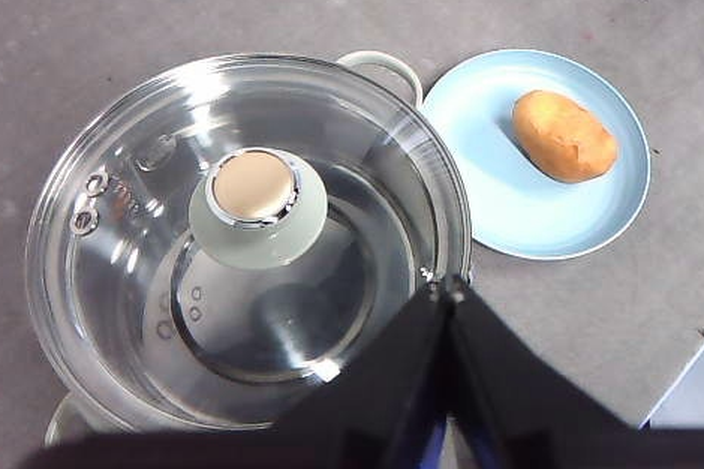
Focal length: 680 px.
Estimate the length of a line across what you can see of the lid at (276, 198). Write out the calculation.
Physical span ≈ 24.2 cm
Edge pixels: (57, 369), (401, 102)
Apparent span = √((401 − 57)² + (369 − 102)²) = 435 px
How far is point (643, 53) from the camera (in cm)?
66.2
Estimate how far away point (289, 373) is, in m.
0.43
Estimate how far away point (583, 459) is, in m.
0.05
